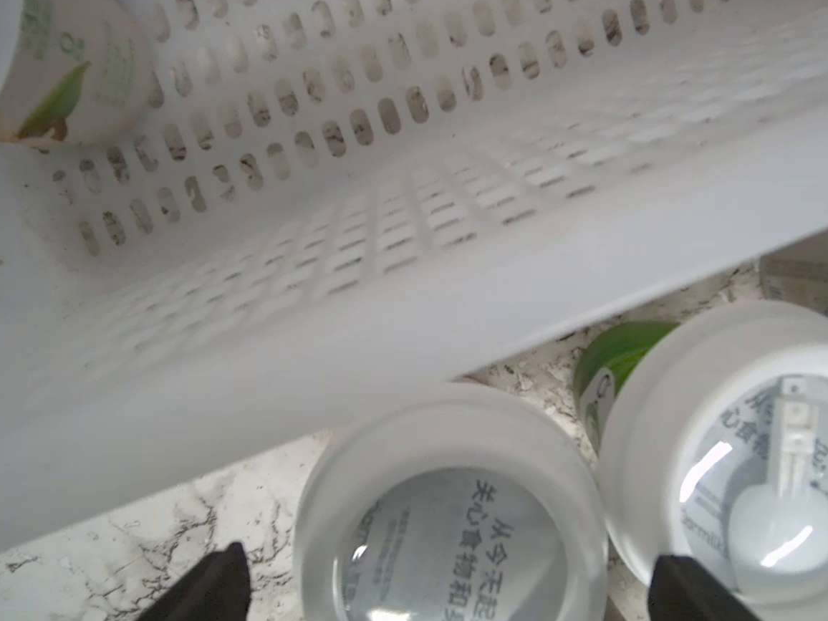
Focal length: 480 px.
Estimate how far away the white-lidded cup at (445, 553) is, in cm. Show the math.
Real size ≈ 6.2 cm
Edges: (294, 553), (606, 553)
Size in the image = 606 − 294 = 312 px
Distance from the camera = focal length × real size ÷ size in the image = 480 × 6.2 ÷ 312 = 9.5 cm
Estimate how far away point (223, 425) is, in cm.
6.5
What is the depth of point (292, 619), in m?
0.18
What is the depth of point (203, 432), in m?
0.07
